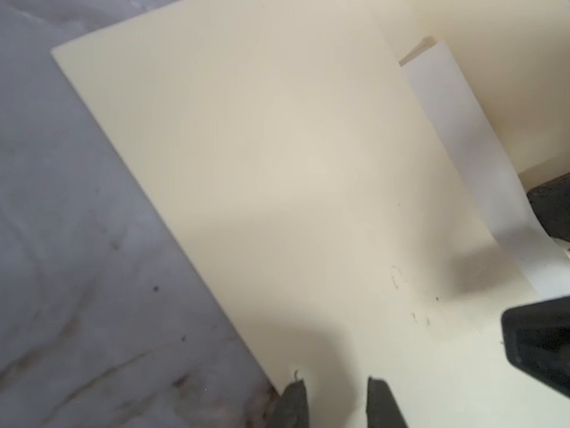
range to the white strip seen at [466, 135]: 128 millimetres
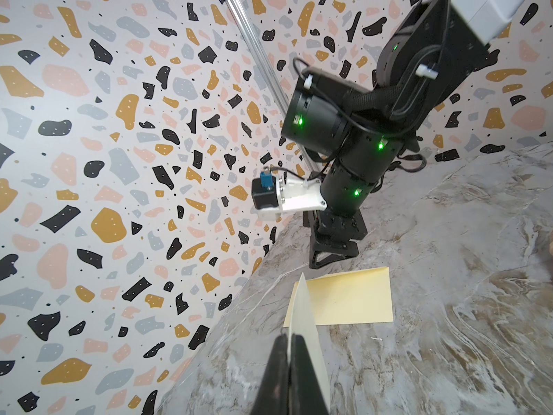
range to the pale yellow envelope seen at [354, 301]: 428 millimetres
